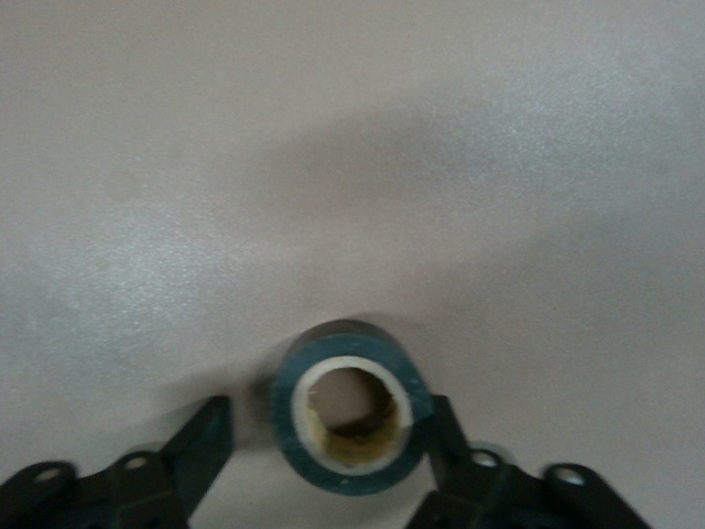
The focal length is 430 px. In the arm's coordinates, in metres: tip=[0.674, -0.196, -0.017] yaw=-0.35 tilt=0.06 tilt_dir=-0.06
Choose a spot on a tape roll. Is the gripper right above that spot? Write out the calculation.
Tape roll: pixel (354, 465)
Going straight down, the gripper lands at: (329, 430)
Gap right in the picture ≈ 0.008 m
Gap up in the picture ≈ 0.006 m (as if seen from straight overhead; perspective puts the point's pixel below the landing spot)
Picture right, in the arm's axes = (cos(yaw), sin(yaw)) = (cos(-0.35), sin(-0.35)) = (0.939, -0.343)
Picture up, in the arm's axes = (-sin(yaw), cos(yaw)) = (0.343, 0.939)
Move = gap right × picture right + gap up × picture up = 0.008 × (0.939, -0.343) + 0.006 × (0.343, 0.939) = (0.010, 0.003) m
Target = tip + move = (0.674, -0.196) + (0.010, 0.003) = (0.684, -0.193) m
Distance to move = √(0.010² + 0.003²) = 0.010 m
Lined up (within 0.02 m)? 0.010 < 0.02, so yes
